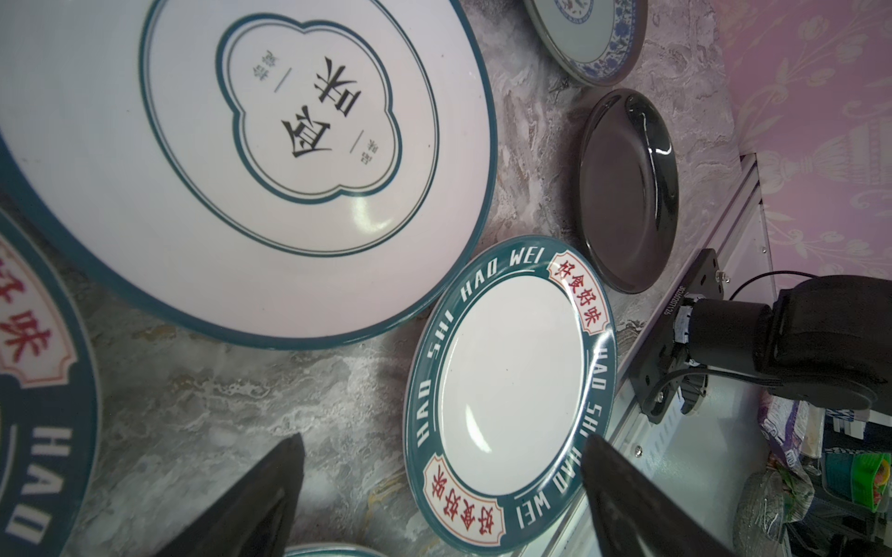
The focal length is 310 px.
> Moving the cream calligraphy plate at pixel (x=509, y=393) toward the black plate at pixel (x=627, y=207): up or down, as seen in the picture? Return JSON.
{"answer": "up"}
> In this wrist photo, which way must the black plate at pixel (x=627, y=207) be shifted sideways to sit at the horizontal centre? Return JSON.
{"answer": "left"}
> As pictured, is the cream calligraphy plate at pixel (x=509, y=393) to the left or the right of the gripper fingers? Return JSON.
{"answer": "right"}
> Left or right: which lateral move takes the gripper away from the blue-patterned plate at pixel (x=590, y=31)? Return JSON.
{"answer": "left"}
> Quick one: down or up in the image to get the gripper lined up with the blue-patterned plate at pixel (x=590, y=31)? Return JSON.
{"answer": "up"}
